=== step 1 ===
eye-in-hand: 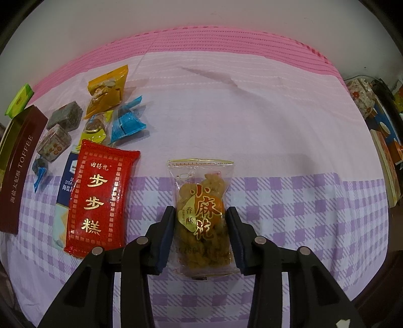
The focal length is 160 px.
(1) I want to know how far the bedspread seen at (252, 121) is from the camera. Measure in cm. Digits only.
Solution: 16
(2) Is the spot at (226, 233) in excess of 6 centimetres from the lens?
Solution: Yes
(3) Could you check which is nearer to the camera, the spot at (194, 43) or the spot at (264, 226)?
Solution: spot at (264, 226)
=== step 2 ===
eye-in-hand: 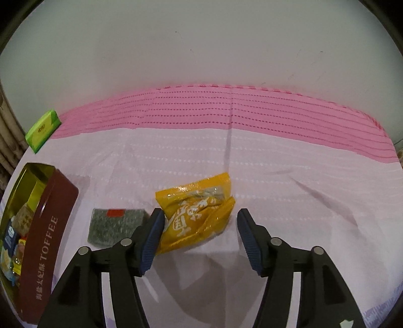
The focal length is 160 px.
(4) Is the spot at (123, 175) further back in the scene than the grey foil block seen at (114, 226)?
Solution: Yes
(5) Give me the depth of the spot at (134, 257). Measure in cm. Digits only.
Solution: 7
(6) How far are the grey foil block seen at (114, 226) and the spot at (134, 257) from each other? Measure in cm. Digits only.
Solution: 8
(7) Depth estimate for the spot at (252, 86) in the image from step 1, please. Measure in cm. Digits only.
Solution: 18
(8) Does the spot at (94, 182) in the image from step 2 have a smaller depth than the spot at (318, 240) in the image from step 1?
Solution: No
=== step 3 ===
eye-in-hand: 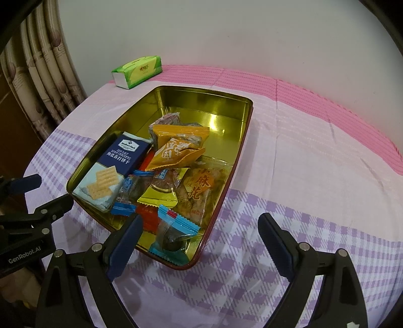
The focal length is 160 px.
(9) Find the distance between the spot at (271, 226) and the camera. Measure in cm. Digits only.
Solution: 9
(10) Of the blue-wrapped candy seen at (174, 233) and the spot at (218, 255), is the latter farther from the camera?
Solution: Yes
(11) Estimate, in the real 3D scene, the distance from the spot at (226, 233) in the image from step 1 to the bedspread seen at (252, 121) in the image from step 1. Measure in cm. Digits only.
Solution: 12
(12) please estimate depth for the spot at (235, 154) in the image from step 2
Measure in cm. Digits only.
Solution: 20
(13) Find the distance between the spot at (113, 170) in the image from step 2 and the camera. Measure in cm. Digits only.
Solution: 20
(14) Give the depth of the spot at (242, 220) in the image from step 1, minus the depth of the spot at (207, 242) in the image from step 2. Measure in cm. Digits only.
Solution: -2
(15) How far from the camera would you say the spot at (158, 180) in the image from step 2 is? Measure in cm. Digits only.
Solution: 19
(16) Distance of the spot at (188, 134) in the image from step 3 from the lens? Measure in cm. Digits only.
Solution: 19
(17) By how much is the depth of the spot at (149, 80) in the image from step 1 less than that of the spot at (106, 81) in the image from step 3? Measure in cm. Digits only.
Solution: 47
